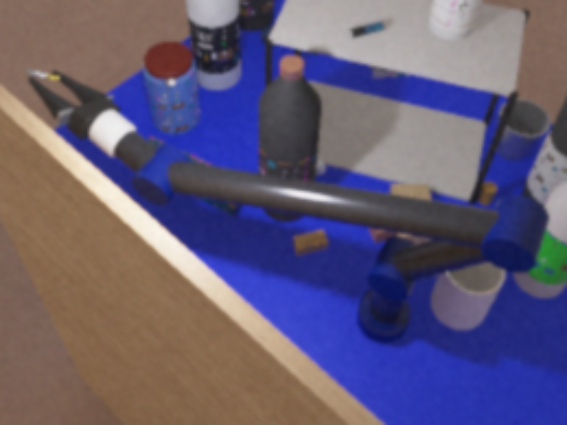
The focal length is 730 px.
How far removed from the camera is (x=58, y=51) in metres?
2.604

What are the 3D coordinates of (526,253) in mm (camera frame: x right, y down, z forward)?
(244, 39, 759)

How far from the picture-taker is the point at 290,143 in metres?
1.001

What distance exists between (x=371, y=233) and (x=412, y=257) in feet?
0.853

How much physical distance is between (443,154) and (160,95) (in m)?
0.482

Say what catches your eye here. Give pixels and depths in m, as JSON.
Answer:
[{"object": "cup", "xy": [528, 123], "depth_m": 1.238}]

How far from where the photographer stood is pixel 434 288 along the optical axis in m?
1.082

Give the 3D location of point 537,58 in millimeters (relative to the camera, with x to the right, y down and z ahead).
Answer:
(914, -559, 2631)

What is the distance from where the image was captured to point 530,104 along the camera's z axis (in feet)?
3.977

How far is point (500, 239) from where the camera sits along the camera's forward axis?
29.99 inches

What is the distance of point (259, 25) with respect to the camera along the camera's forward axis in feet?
4.576

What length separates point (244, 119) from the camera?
1.282 meters

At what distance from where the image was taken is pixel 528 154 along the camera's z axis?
48.88 inches

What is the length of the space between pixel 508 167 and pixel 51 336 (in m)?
1.334
